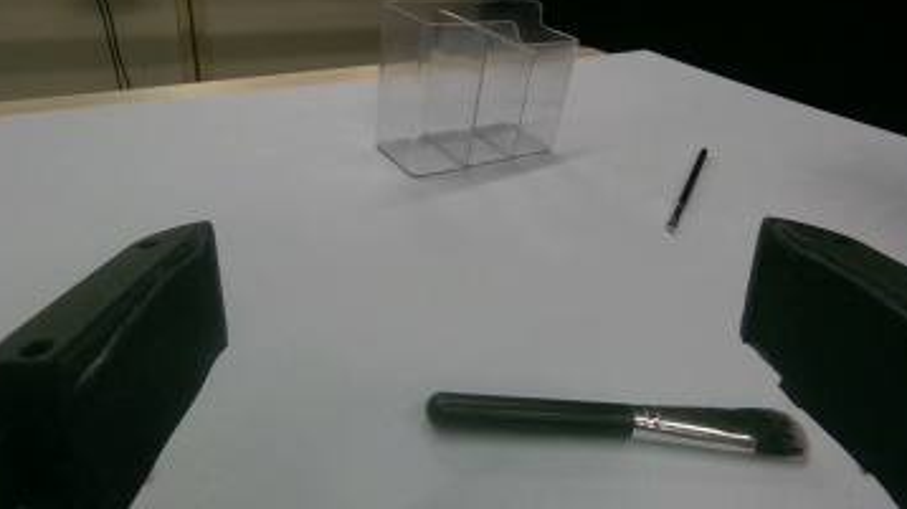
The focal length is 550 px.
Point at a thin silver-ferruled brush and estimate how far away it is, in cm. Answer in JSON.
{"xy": [743, 429], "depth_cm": 20.6}
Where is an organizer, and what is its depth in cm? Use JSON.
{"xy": [475, 59], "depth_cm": 33.6}
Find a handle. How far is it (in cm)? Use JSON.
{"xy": [459, 411], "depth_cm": 19.8}
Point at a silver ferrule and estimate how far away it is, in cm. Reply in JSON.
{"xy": [654, 426], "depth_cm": 20.5}
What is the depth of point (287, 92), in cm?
47.4
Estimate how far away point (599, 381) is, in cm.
22.9
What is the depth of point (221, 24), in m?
1.488
